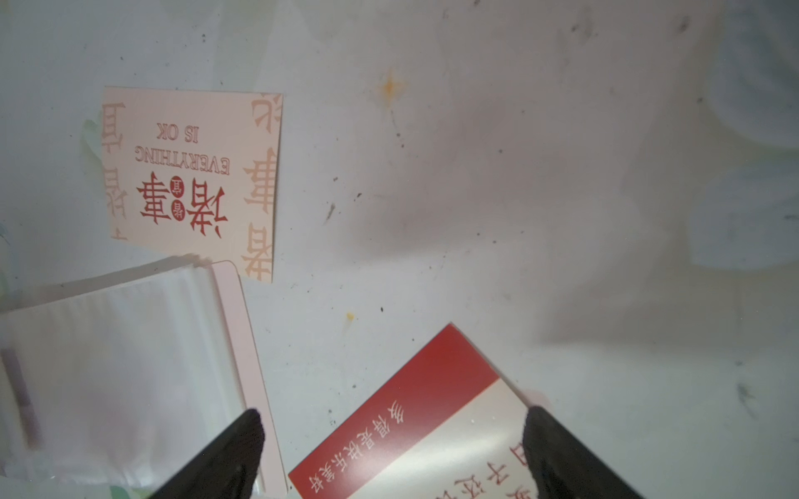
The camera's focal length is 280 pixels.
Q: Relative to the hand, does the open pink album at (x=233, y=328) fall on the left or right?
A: left
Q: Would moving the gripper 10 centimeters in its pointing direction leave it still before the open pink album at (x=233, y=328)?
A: No.
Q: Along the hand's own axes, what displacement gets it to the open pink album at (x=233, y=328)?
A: 10.3 centimeters left, 2.9 centimeters down, 7.9 centimeters forward.
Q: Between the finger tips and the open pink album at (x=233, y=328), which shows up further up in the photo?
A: The open pink album at (x=233, y=328).
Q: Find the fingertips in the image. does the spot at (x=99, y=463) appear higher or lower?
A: Lower.
